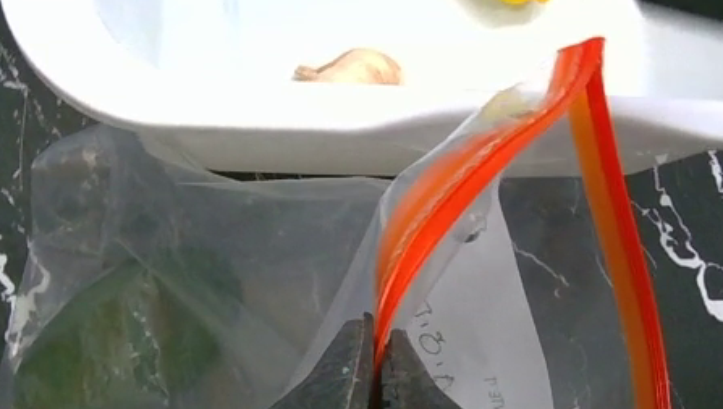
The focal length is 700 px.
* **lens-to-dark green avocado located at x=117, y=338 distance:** 31.6 cm
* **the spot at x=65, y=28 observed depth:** 19.6 cm
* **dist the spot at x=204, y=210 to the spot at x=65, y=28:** 15.0 cm
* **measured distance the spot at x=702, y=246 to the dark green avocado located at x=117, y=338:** 31.4 cm
